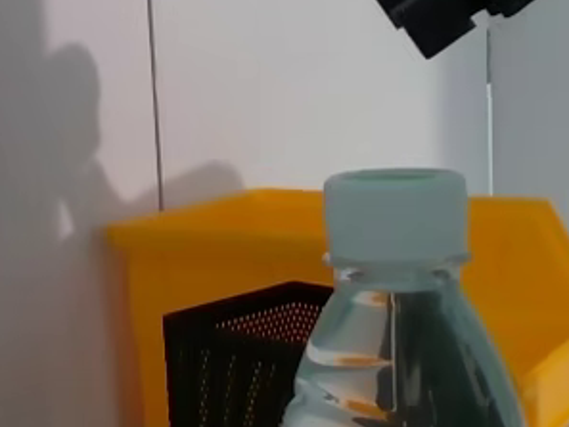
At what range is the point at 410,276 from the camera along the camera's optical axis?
255 mm

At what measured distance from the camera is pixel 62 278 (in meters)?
0.574

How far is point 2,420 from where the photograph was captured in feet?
1.796

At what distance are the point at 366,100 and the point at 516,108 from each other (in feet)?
0.677

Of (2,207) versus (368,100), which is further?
(368,100)

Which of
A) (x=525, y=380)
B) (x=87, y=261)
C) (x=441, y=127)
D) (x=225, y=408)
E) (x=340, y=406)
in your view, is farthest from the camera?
(x=441, y=127)

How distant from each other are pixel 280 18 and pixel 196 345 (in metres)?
0.349

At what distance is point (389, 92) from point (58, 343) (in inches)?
13.90

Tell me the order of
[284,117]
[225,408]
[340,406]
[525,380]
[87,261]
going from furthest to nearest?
[284,117] > [87,261] > [525,380] > [225,408] > [340,406]

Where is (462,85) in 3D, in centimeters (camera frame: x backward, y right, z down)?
(-92.9, 14.2, -10.3)

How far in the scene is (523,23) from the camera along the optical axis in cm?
95.1

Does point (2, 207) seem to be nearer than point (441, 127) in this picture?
Yes

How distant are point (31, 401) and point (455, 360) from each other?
355mm

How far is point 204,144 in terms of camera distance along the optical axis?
2.173 ft

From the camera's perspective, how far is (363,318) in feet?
0.832

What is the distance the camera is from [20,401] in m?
0.555

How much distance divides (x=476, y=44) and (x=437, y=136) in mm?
98

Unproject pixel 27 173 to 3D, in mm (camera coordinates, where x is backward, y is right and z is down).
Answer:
(-552, -121, -19)

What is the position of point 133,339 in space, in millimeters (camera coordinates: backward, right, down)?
(-616, -80, 67)

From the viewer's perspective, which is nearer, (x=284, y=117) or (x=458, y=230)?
(x=458, y=230)

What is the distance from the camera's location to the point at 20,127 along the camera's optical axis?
54.8 centimetres

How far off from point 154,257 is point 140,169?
65 millimetres

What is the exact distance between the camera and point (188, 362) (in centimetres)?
42.0
